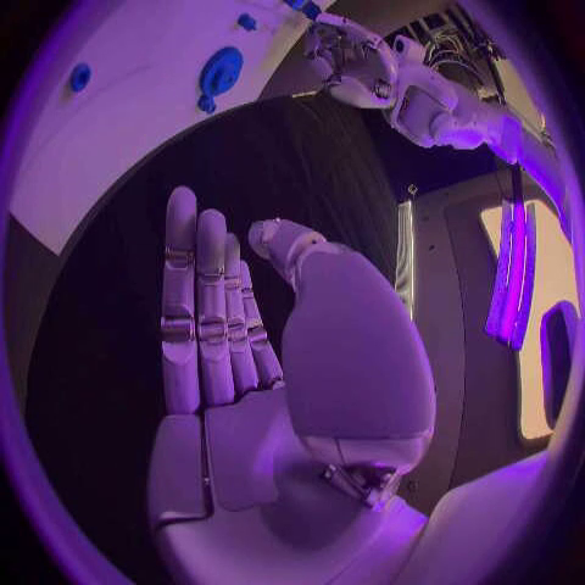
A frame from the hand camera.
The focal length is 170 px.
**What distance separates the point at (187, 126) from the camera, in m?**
0.169m

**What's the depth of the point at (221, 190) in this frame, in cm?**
24.6cm

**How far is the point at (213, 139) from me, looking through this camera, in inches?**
8.7in

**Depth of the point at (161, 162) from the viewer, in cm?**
16.9cm

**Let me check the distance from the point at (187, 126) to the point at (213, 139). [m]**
0.059m

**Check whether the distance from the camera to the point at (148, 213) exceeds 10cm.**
yep

